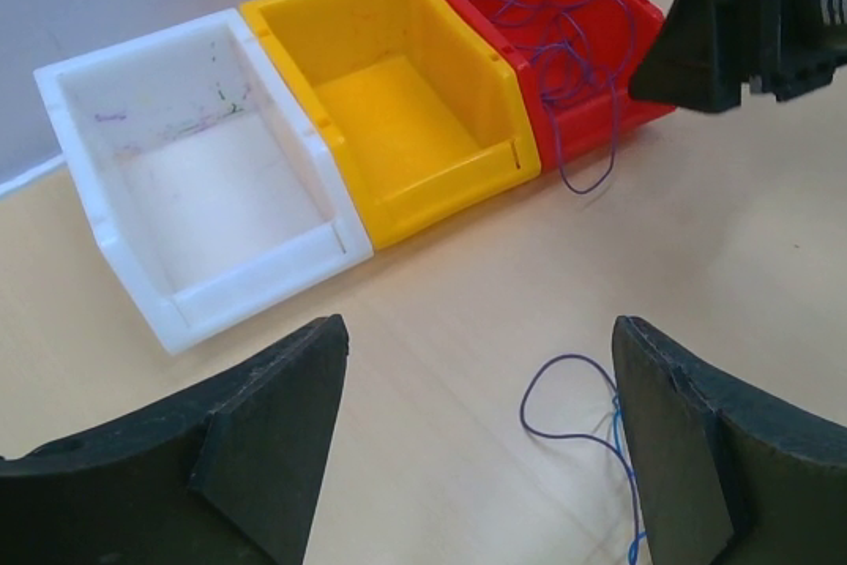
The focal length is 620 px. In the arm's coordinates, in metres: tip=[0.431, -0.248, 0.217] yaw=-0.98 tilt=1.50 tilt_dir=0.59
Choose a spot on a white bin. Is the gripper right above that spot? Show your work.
White bin: at (220, 207)
Where the gripper would land: (476, 517)
Gap right in the picture: about -0.171 m
Gap up in the picture: about 0.185 m
Picture right, in the arm's axes = (cos(yaw), sin(yaw)) = (cos(-0.98), sin(-0.98)) = (0.557, -0.830)
Picture up, in the arm's axes = (-sin(yaw), cos(yaw)) = (0.830, 0.557)
Move = gap right * picture right + gap up * picture up = -0.171 * (0.557, -0.830) + 0.185 * (0.830, 0.557) = (0.058, 0.245) m
New position = tip + move = (0.431, -0.248) + (0.058, 0.245) = (0.489, -0.003) m
Distance to move = sqrt(0.058^2 + 0.245^2) = 0.252 m
Lined up (within 0.02 m)? 0.252 >= 0.02, so no
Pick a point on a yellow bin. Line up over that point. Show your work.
Yellow bin: at (412, 100)
Where the gripper would land: (476, 517)
Gap right in the picture: about -0.053 m
Gap up in the picture: about 0.289 m
Picture right, in the arm's axes = (cos(yaw), sin(yaw)) = (cos(-0.98), sin(-0.98)) = (0.557, -0.830)
Picture up, in the arm's axes = (-sin(yaw), cos(yaw)) = (0.830, 0.557)
Move = gap right * picture right + gap up * picture up = -0.053 * (0.557, -0.830) + 0.289 * (0.830, 0.557) = (0.210, 0.205) m
New position = tip + move = (0.431, -0.248) + (0.210, 0.205) = (0.641, -0.043) m
Distance to move = sqrt(0.210^2 + 0.205^2) = 0.293 m
Lined up already (within 0.02 m)? 0.293 >= 0.02, so no
